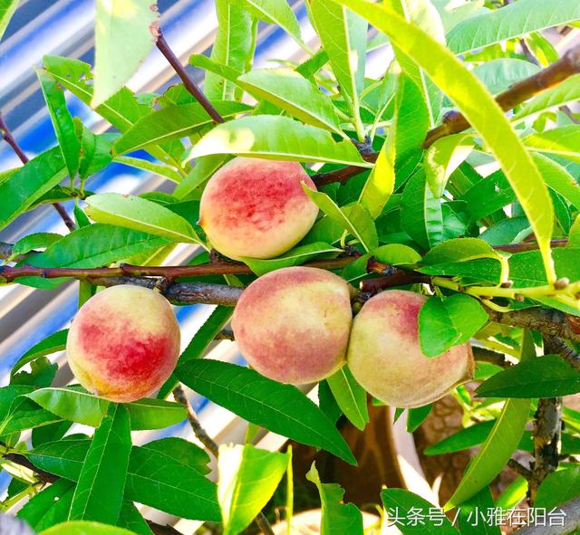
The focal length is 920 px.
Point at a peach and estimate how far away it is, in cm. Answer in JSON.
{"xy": [401, 353], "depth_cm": 47.4}
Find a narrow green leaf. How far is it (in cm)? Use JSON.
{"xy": [275, 142], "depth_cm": 45.0}
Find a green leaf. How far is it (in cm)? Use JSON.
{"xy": [141, 478], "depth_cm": 60.3}
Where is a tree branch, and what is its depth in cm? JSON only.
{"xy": [187, 79], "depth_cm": 53.8}
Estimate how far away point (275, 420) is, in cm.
56.6
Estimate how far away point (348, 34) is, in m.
0.51
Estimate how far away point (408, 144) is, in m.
0.48
